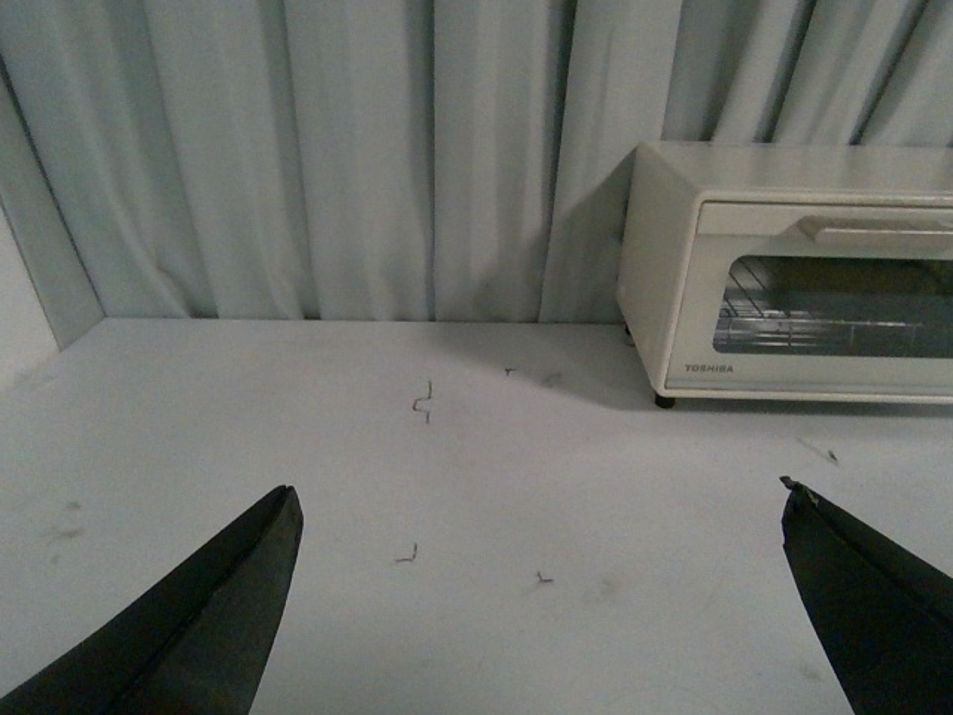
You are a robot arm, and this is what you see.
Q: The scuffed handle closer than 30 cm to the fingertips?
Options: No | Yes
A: No
